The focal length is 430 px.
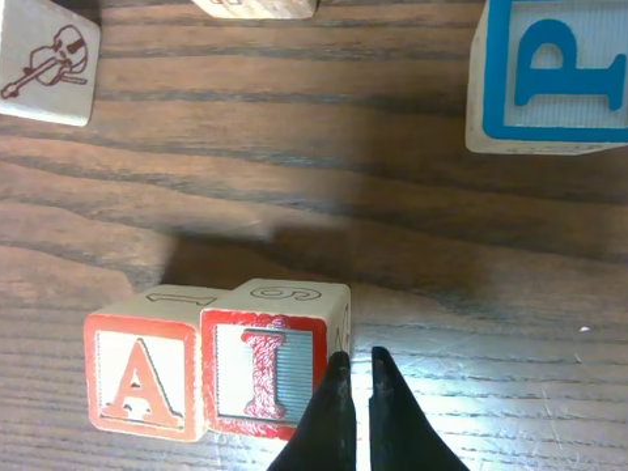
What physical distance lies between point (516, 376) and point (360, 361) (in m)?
0.043

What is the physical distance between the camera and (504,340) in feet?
0.362

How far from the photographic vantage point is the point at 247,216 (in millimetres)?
124

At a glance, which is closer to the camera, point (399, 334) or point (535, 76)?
point (535, 76)

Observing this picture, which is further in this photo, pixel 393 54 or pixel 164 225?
pixel 164 225

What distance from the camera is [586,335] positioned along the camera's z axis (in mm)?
105

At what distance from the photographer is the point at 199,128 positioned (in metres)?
0.124

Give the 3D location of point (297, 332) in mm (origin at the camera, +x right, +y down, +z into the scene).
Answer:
(-3, 21, 92)

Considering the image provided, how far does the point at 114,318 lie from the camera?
0.103 meters

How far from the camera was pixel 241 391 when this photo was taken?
0.096 meters

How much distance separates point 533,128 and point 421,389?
0.076 meters

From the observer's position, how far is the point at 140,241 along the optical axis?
0.437 feet

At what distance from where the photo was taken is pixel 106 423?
106 millimetres

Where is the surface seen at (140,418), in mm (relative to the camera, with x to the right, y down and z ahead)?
(-40, 43, 103)

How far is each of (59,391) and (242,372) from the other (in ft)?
0.288

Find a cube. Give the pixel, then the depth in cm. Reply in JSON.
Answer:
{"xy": [141, 370], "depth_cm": 10.1}

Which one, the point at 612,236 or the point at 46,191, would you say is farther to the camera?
the point at 46,191

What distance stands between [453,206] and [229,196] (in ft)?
0.206
